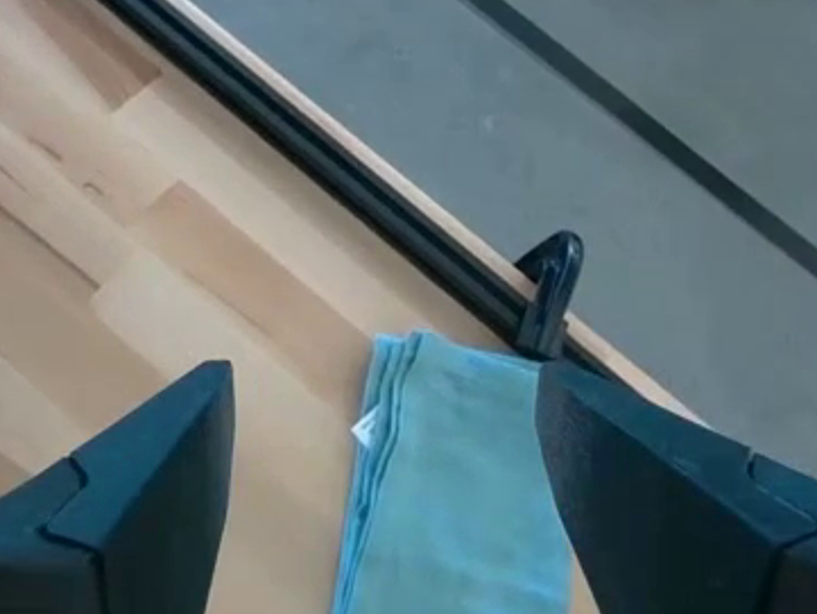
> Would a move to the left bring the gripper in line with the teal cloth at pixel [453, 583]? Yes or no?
No.
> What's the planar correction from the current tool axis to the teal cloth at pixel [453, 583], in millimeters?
Right: 46 millimeters, down: 215 millimeters.
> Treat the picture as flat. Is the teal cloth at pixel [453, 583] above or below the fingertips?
Below.
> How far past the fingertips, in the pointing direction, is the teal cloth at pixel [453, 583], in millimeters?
About 186 millimeters.
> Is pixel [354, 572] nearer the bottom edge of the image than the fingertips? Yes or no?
Yes.
